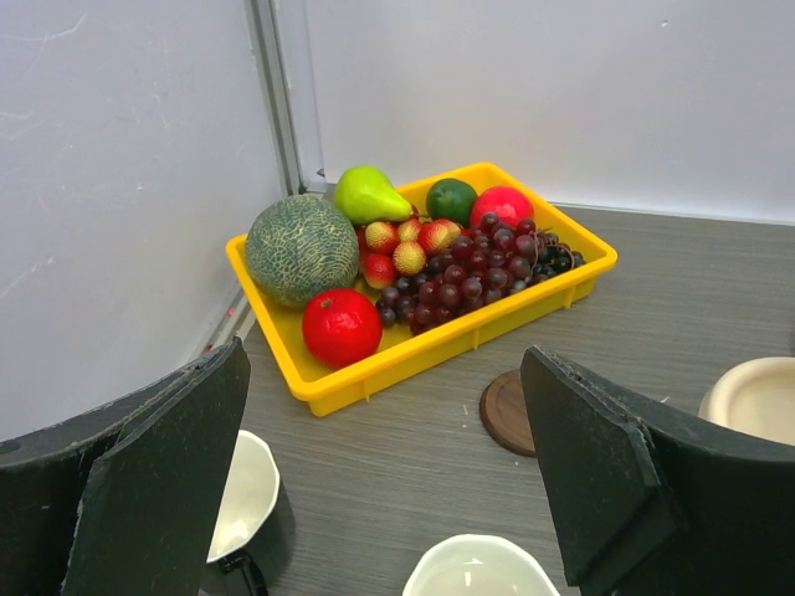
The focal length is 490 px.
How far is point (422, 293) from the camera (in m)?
0.479
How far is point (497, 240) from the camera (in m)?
0.480
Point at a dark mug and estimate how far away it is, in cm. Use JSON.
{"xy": [250, 555], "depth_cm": 28.4}
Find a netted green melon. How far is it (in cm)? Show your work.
Position in the image: (302, 245)
Opposite edges: (250, 271), (351, 227)
Apparent size = sqrt((351 - 250)**2 + (271 - 227)**2) = 110 px
Actual size ~ 11.1 cm
Depth = focal length * actual size / apparent size = 490 * 11.1 / 110 = 49.4 cm
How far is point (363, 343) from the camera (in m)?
0.455
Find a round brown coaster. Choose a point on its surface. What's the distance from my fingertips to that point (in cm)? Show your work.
Where the fingertips would meet: pixel (387, 360), depth ~ 14.9 cm
Round brown coaster: pixel (503, 410), depth ~ 43.9 cm
Ahead = object depth - fingertip depth = 43.9 - 14.9 = 29.0 cm
Right of the fingertips ~ 9.8 cm
Down from the fingertips ~ 8.1 cm
Distance = sqrt(ahead**2 + right**2 + down**2) = sqrt(29.0**2 + 9.8**2 + 8.1**2) = 31.7 cm
